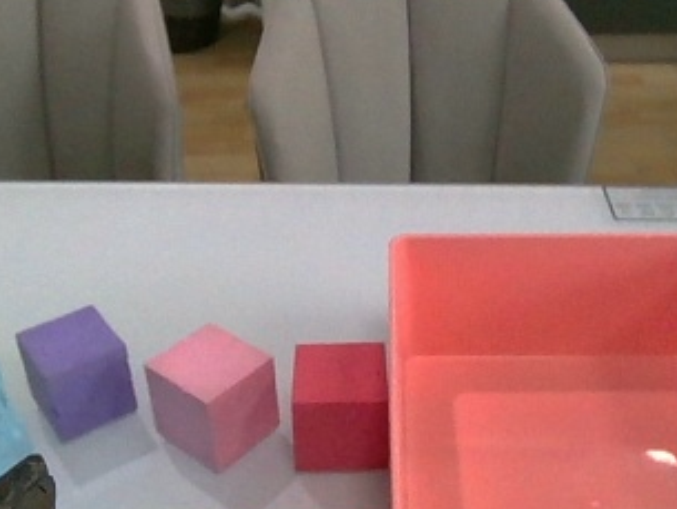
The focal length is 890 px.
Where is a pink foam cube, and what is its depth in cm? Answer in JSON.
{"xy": [209, 385], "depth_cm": 55.7}
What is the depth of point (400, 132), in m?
1.205
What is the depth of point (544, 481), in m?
0.561
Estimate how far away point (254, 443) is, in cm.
59.6
